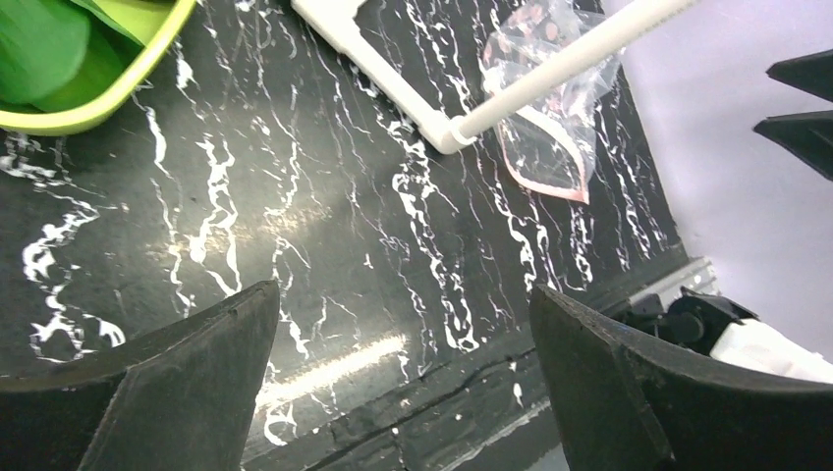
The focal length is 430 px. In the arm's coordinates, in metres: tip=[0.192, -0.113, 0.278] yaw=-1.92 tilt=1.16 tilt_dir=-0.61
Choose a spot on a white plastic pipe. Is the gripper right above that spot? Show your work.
White plastic pipe: at (580, 53)
Where the gripper would land: (249, 314)
Error right in the picture ≈ 0.201 m
Error up in the picture ≈ 0.208 m
Picture right, in the arm's axes = (cos(yaw), sin(yaw)) = (cos(-1.92), sin(-1.92)) = (-0.342, -0.940)
Picture up, in the arm's axes = (-sin(yaw), cos(yaw)) = (0.940, -0.342)
Move = error right * picture right + error up * picture up = 0.201 * (-0.342, -0.940) + 0.208 * (0.940, -0.342) = (0.127, -0.260) m
Goal = tip + move = (0.192, -0.113) + (0.127, -0.260) = (0.319, -0.373) m
Length of the move = sqrt(0.127^2 + (-0.260)^2) = 0.289 m
Lined up (within 0.02 m)? 0.289 >= 0.02, so no
